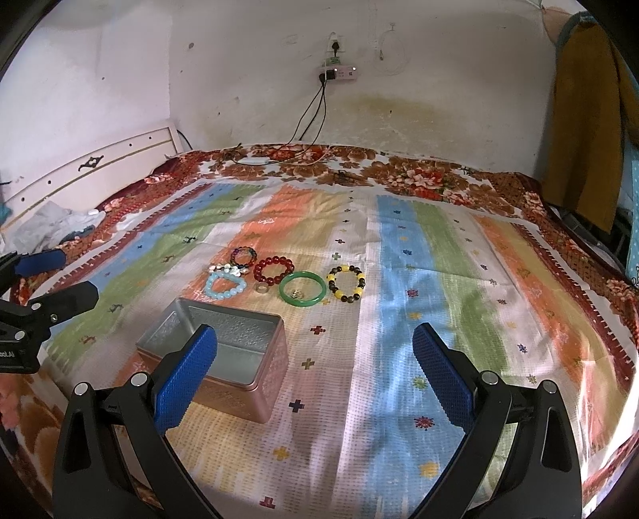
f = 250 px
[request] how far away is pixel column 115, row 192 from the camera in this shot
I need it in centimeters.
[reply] 78.8 cm
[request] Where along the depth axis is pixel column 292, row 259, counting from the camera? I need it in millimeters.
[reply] 457 mm
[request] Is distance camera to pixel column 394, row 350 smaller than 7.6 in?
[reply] no
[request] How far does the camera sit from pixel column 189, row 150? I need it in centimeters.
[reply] 121.8 cm
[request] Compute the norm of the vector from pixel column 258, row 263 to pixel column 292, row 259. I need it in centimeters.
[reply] 6.5 cm
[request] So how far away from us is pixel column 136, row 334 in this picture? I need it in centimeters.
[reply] 27.4 cm
